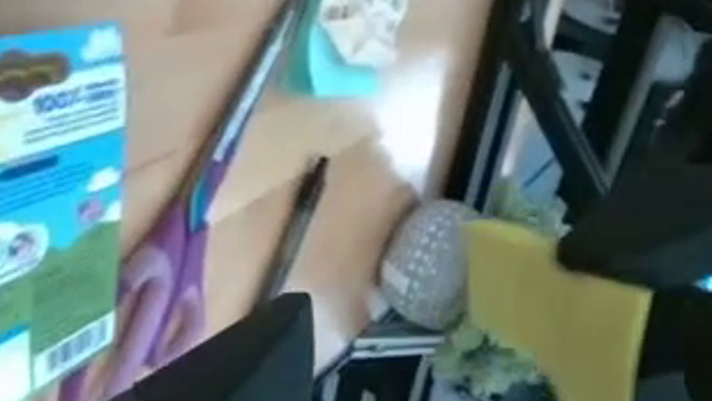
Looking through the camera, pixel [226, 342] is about 9 cm away.
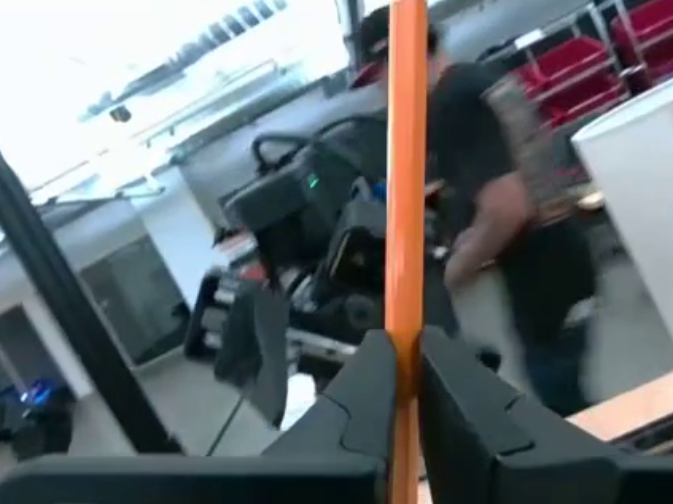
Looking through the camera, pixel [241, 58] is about 447 cm away.
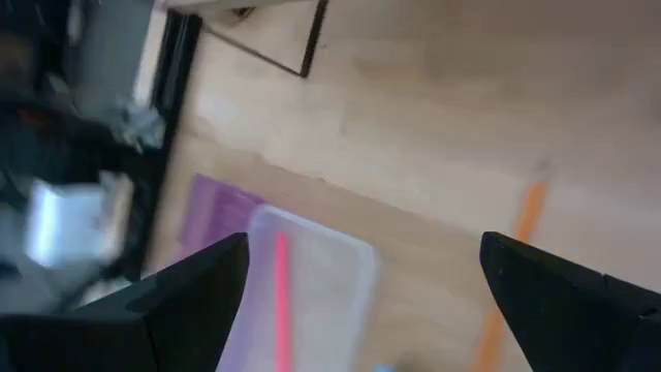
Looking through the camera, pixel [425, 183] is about 26 cm away.
